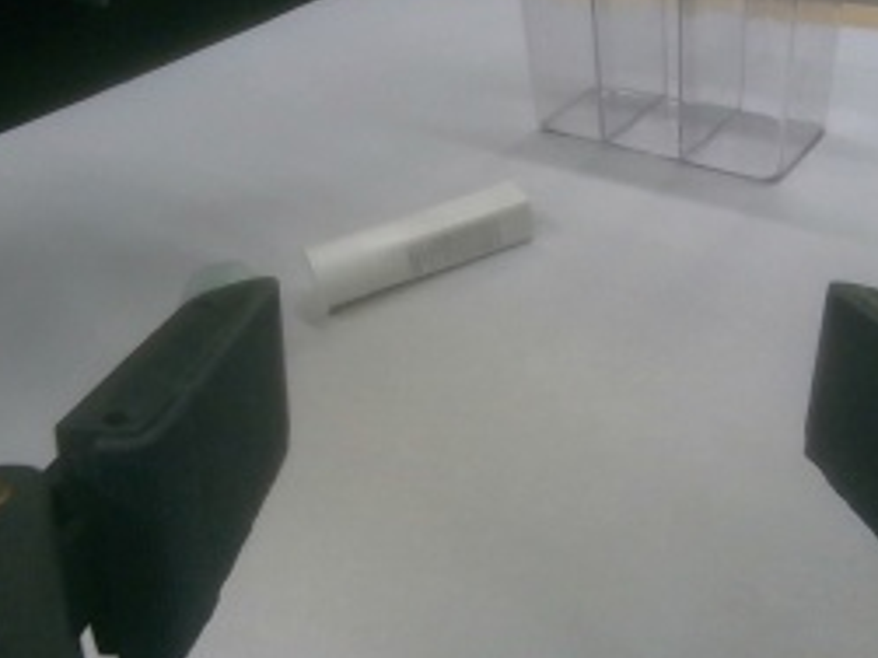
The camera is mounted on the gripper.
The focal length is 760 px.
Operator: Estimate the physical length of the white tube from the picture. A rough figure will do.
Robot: Approximately 9 centimeters.
